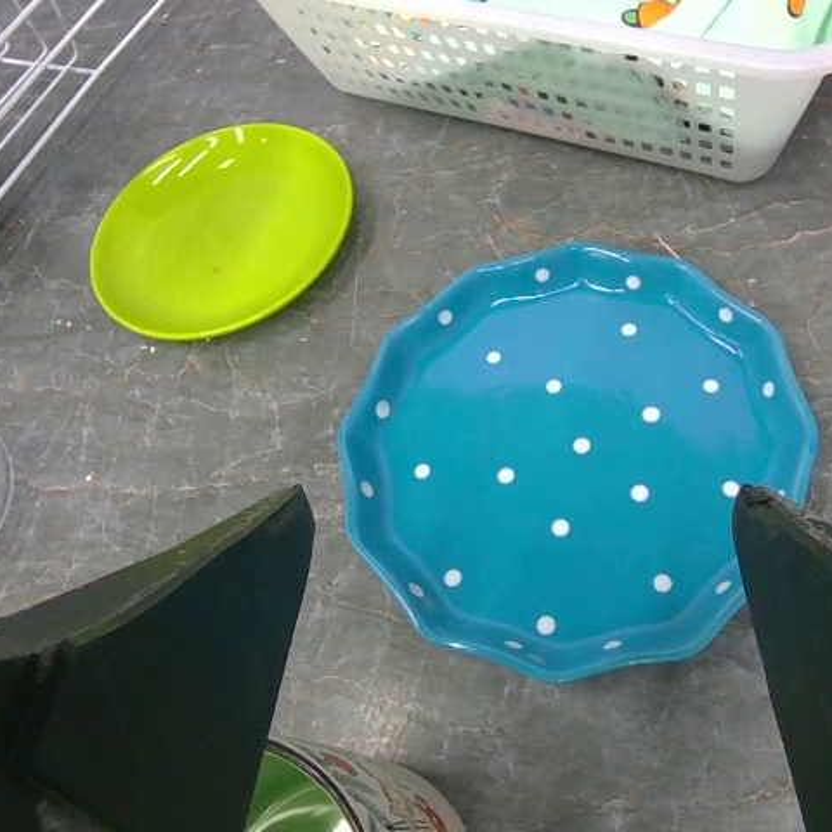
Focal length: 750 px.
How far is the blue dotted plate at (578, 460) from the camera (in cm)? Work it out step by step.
Physical size: about 19.4 cm
Edges: (456, 648), (688, 266)
Apparent size = sqrt((688 - 456)^2 + (648 - 266)^2) = 447 px
Distance = focal length * physical size / apparent size = 750 * 19.4 / 447 = 32.6 cm
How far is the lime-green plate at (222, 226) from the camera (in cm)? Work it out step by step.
Physical size: about 15.1 cm
Edges: (95, 295), (348, 169)
Apparent size = sqrt((348 - 95)^2 + (295 - 169)^2) = 283 px
Distance = focal length * physical size / apparent size = 750 * 15.1 / 283 = 40.0 cm
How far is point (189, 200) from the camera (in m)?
0.432
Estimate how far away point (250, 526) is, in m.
0.118
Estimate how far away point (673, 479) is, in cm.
31.0
